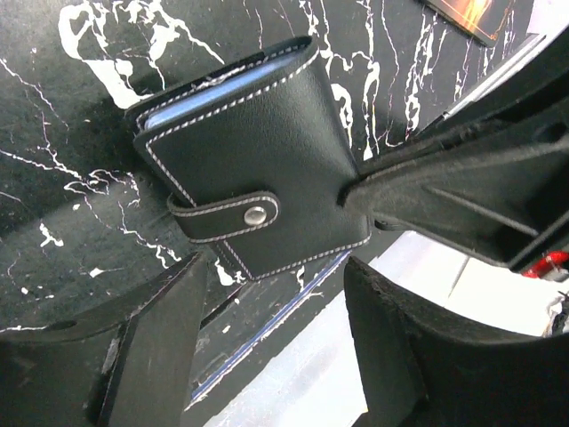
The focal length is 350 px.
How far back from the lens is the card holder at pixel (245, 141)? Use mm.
Measured from the camera, the card holder at pixel (245, 141) is 133 millimetres away.
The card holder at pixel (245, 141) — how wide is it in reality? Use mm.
Side to side, the width of the card holder at pixel (245, 141) is about 76 millimetres.
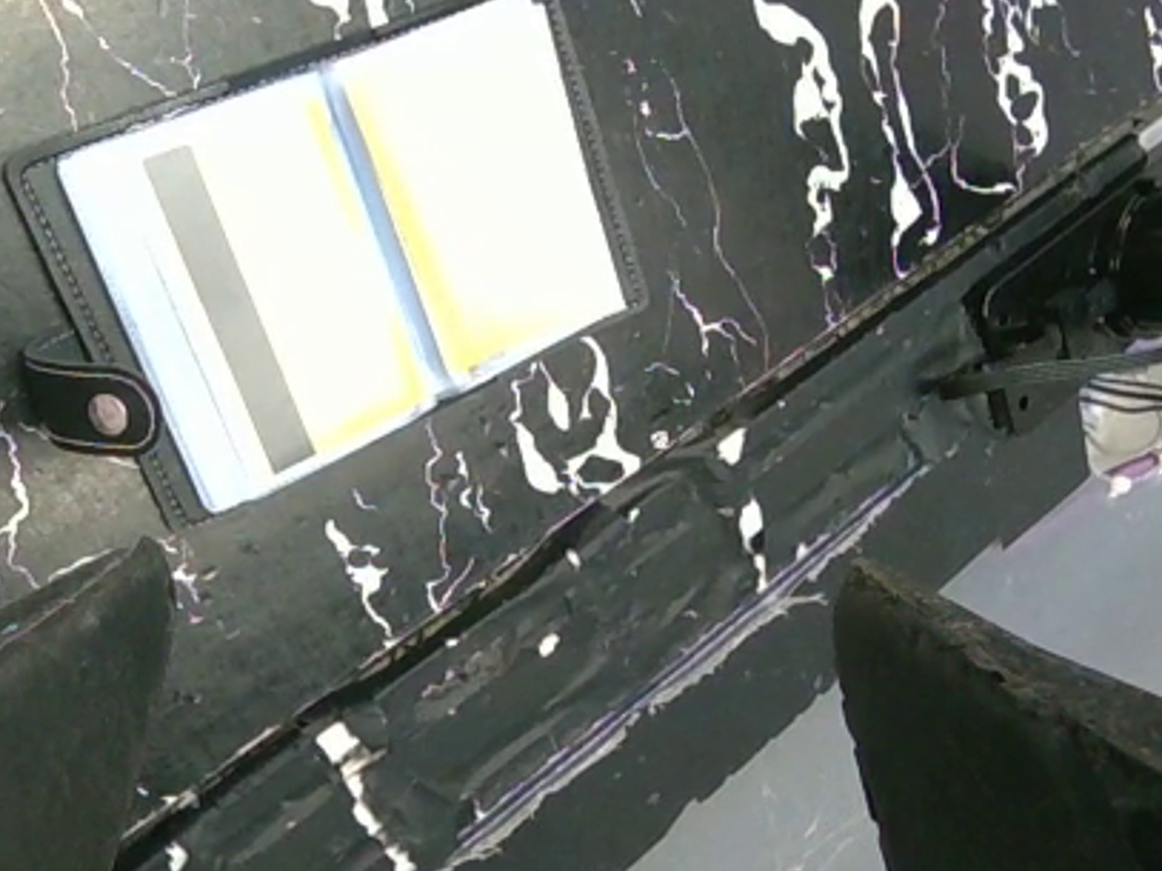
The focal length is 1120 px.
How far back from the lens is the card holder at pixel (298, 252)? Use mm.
Measured from the camera, the card holder at pixel (298, 252) is 289 millimetres away.
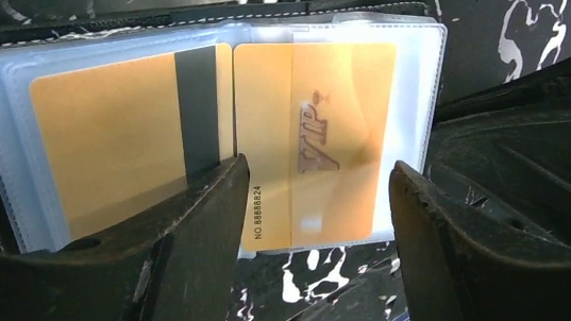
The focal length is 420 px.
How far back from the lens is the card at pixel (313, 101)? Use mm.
Measured from the camera, the card at pixel (313, 101) is 143 millimetres away.
